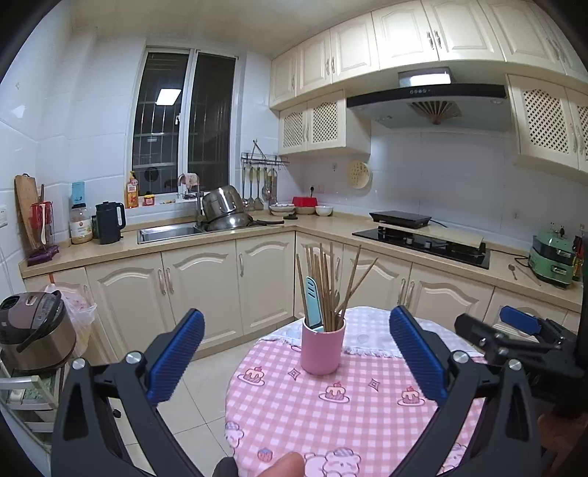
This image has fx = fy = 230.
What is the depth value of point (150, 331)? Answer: About 99.2 centimeters.
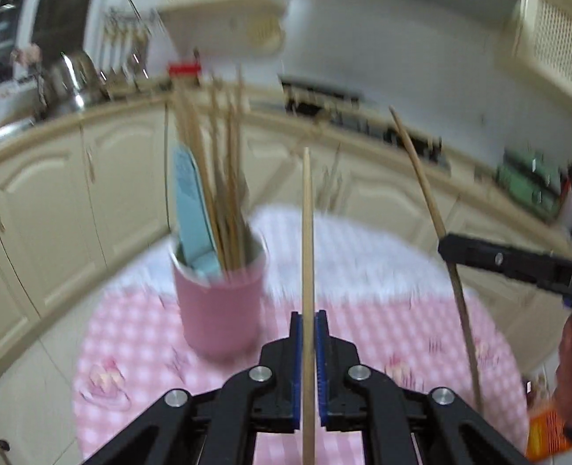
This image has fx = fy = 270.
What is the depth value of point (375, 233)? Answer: About 48.3 centimeters.
